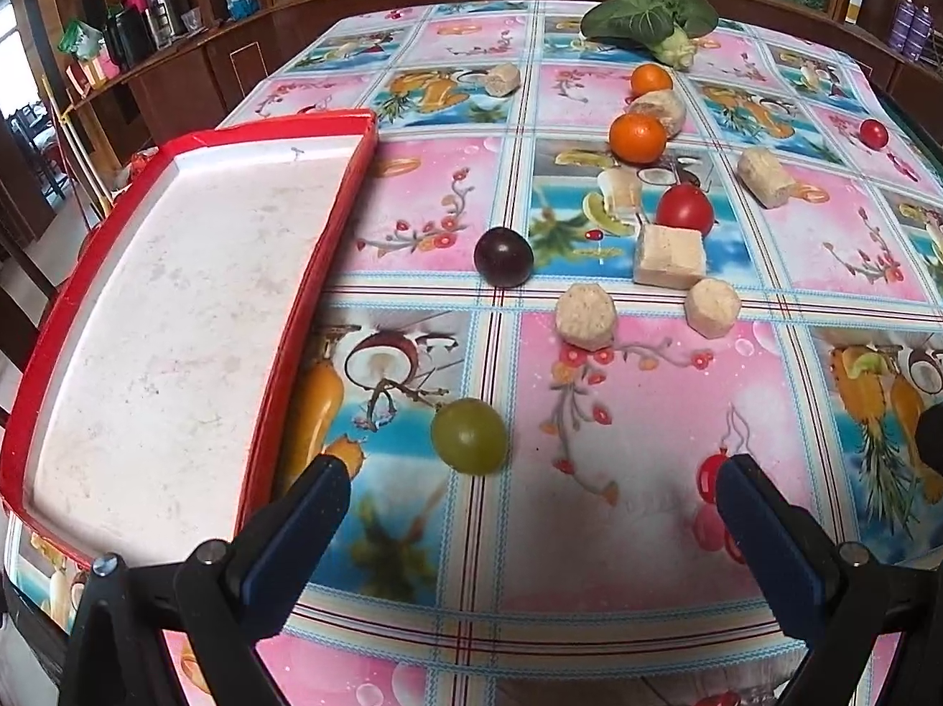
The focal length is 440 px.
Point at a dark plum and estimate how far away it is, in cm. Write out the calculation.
Position in the image: (504, 257)
Edges: (481, 236), (526, 281)
Size in pixels = sqrt((526 - 481)**2 + (281 - 236)**2) = 64 px
Physical size ~ 2.9 cm
Distance from the camera = focal length * physical size / size in pixels = 440 * 2.9 / 64 = 19.9 cm
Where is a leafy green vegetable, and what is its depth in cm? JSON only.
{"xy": [648, 19], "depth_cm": 34.4}
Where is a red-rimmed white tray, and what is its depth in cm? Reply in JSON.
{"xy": [178, 295], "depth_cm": 19.1}
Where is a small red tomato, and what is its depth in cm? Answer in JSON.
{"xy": [873, 133], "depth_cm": 30.2}
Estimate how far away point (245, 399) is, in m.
0.161
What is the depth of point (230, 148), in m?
0.256
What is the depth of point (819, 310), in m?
0.196
